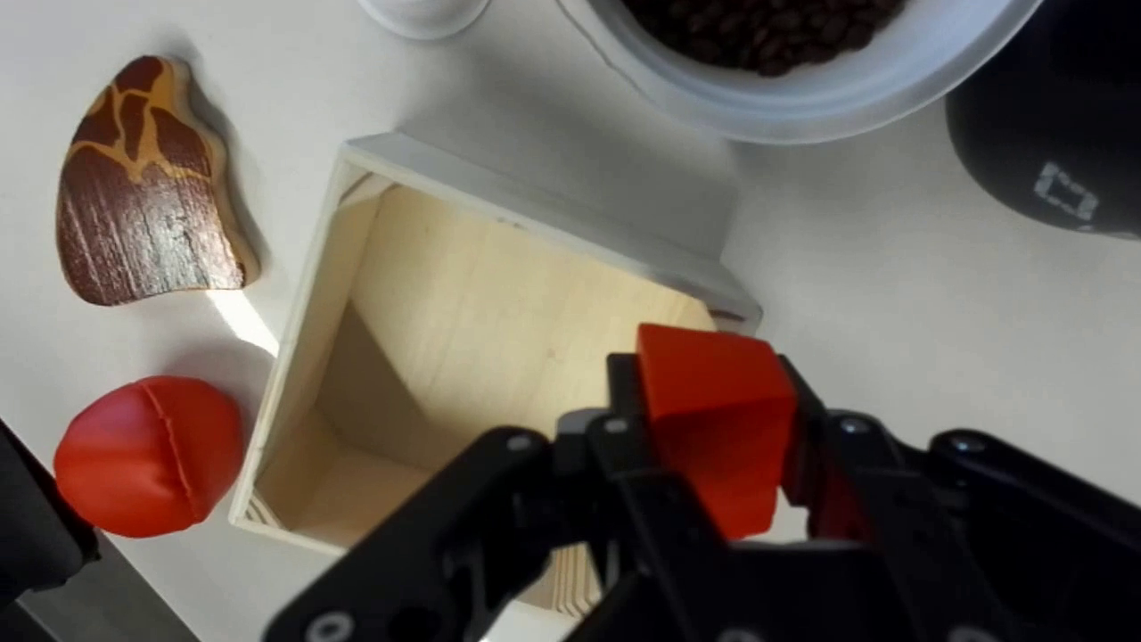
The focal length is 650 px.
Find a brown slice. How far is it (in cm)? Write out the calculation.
Pixel: (146, 192)
Edges: (107, 85), (168, 291)
Size in pixels = √((168 − 107)² + (291 − 85)²) = 215 px
Real size ≈ 7.1 cm
Depth = focal length × real size / size in pixels = 650 × 7.1 / 215 = 21.5 cm
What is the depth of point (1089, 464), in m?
0.300
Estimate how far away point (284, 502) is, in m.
0.224
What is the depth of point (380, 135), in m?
0.213
